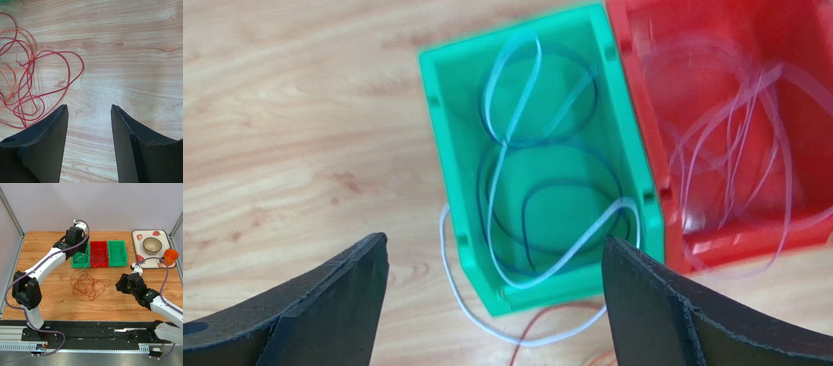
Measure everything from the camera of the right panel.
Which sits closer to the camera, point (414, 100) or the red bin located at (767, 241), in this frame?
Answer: The red bin located at (767, 241) is nearer.
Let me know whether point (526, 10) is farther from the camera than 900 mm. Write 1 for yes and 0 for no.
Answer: 0
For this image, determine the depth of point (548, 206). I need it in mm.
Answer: The camera is 344 mm from point (548, 206).
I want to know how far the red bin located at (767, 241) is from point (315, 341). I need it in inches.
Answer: About 10.9 in apart.
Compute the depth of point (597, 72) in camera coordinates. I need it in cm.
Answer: Point (597, 72) sits about 30.9 cm away.
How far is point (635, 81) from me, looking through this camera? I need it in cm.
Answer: 26.7 cm from the camera.
